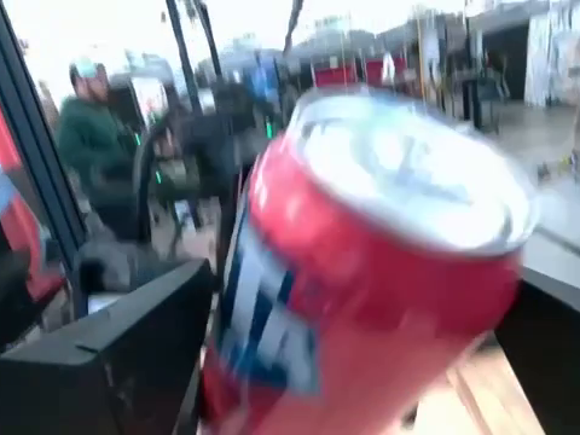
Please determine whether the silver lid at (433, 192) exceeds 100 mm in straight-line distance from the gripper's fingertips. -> No.
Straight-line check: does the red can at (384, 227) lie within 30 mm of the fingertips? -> No.
